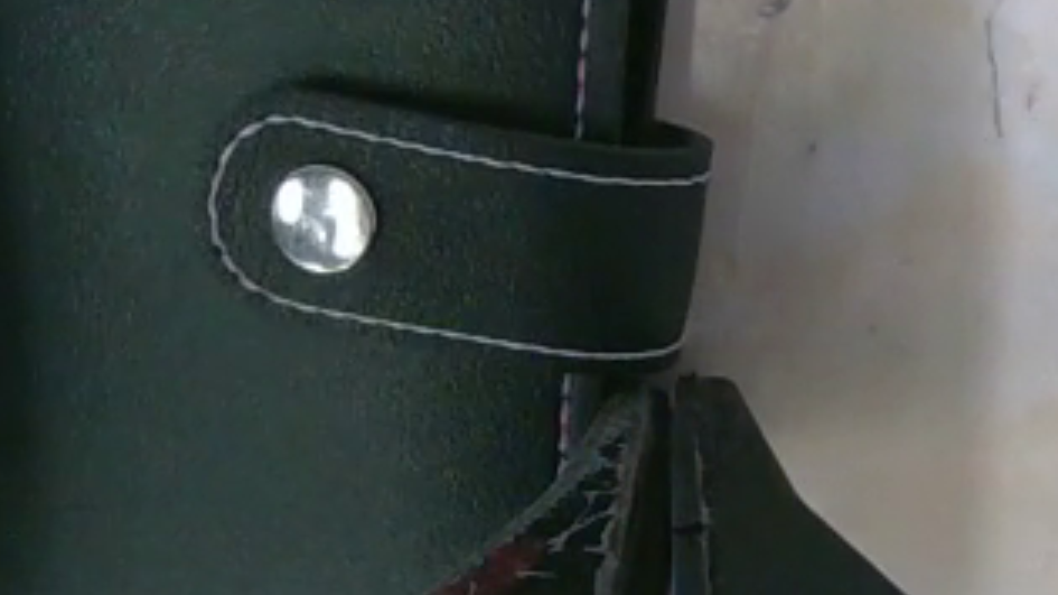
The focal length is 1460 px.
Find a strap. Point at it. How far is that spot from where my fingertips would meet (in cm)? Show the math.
Where the fingertips would meet: at (681, 402), depth ≈ 14.9 cm
Strap: at (515, 240), depth ≈ 12.8 cm
Ahead = object depth - fingertip depth = 12.8 - 14.9 = -2.1 cm
Right of the fingertips ≈ -1.4 cm
Down from the fingertips ≈ -1.7 cm
Distance = √(ahead² + right² + down²) = √((-2.1)² + (-1.4)² + (-1.7)²) = 3.0 cm
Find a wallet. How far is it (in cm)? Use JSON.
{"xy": [317, 189], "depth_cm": 13.0}
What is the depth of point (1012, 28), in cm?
13.8
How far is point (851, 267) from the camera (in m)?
0.15
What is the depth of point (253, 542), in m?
0.14
